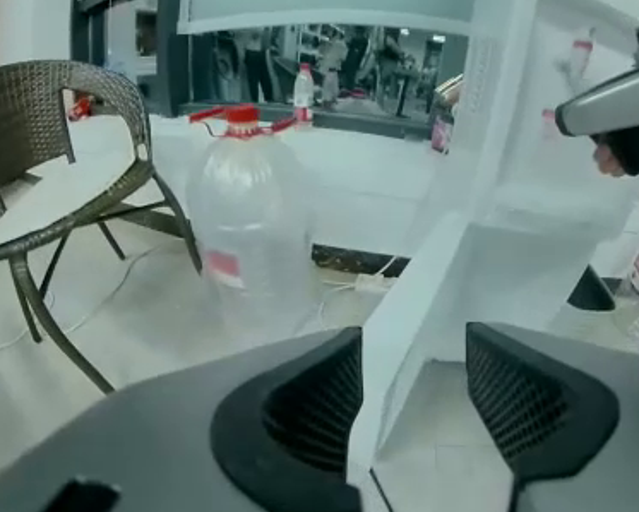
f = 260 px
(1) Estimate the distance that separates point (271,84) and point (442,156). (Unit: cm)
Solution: 80.3 centimeters.
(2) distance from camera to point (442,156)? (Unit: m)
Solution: 0.688 meters.
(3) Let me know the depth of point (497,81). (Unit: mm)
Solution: 212 millimeters.
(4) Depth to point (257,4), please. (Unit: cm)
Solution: 75.1 centimeters.
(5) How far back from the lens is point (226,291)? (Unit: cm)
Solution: 62.4 centimeters.
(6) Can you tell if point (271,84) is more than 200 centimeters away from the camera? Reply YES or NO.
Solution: NO.
